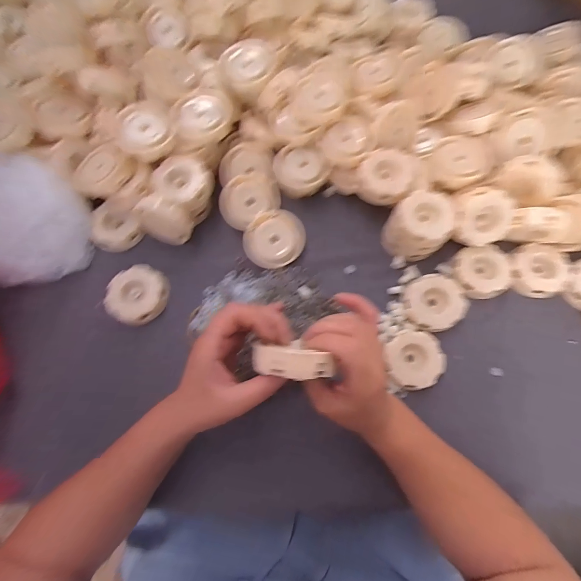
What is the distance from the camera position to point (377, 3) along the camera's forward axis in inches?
18.39

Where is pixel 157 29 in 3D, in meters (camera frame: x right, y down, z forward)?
(-0.183, -0.360, 0.430)

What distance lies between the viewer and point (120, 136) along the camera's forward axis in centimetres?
36.8

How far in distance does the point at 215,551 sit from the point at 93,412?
0.247 meters

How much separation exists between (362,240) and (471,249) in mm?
134

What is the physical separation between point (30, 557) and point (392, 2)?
2.510 ft

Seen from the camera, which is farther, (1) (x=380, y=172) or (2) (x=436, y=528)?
(1) (x=380, y=172)

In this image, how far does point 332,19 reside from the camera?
1.469 feet

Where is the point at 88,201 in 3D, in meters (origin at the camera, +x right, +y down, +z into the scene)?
(-0.246, -0.108, 0.378)

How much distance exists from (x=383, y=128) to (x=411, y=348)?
0.878 feet

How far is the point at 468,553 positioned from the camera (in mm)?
267

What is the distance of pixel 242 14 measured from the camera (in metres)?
0.427

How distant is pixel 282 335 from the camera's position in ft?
0.830

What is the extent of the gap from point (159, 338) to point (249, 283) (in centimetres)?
21.5

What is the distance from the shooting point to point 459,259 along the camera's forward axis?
0.392 meters

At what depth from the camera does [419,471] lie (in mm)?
279

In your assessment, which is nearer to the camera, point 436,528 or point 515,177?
point 436,528

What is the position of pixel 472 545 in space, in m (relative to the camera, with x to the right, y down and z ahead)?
(0.156, 0.218, 0.266)

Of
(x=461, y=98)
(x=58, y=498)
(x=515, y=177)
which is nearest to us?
(x=58, y=498)

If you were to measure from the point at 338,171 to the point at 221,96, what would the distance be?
178 mm

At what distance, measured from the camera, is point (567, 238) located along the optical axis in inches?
14.57

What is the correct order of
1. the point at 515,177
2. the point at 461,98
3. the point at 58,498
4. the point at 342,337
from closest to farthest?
the point at 342,337 < the point at 58,498 < the point at 515,177 < the point at 461,98
